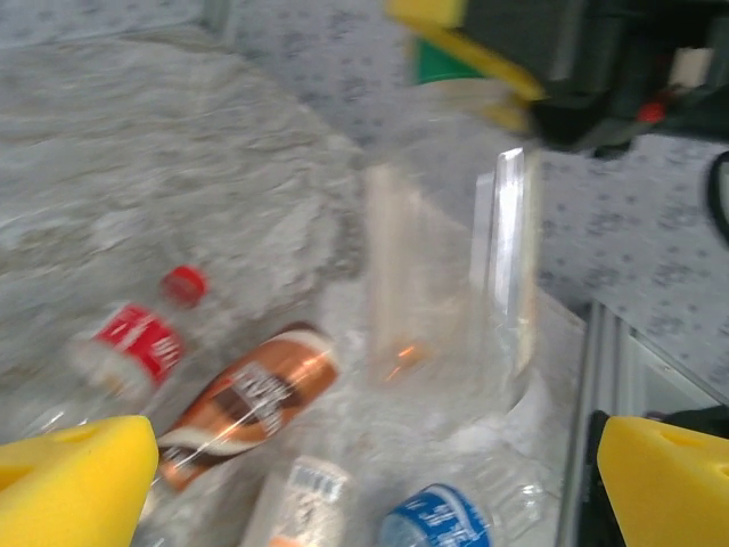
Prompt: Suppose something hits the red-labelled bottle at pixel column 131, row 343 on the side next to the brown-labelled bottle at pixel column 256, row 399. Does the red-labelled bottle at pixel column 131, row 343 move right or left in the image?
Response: Left.

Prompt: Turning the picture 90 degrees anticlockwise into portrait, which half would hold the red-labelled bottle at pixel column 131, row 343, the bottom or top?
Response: Bottom.

